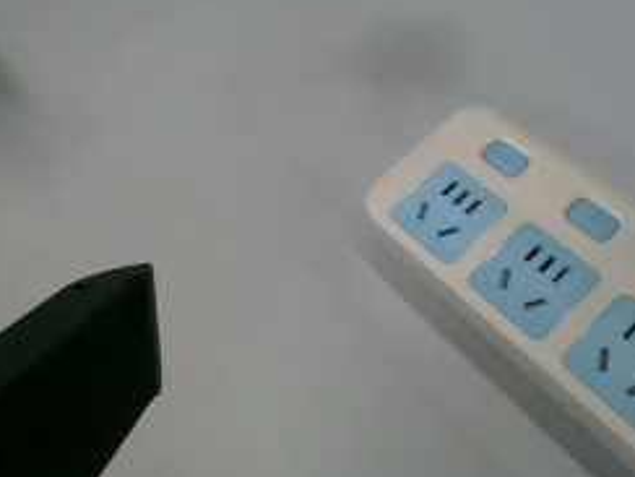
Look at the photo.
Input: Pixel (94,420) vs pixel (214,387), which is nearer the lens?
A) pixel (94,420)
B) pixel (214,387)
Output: A
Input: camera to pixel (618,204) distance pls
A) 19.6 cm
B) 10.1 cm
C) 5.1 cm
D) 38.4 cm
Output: A
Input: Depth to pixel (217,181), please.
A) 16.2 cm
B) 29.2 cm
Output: B
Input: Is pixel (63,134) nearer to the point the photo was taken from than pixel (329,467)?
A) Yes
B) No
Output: B
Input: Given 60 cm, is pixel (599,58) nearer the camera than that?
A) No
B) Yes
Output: B
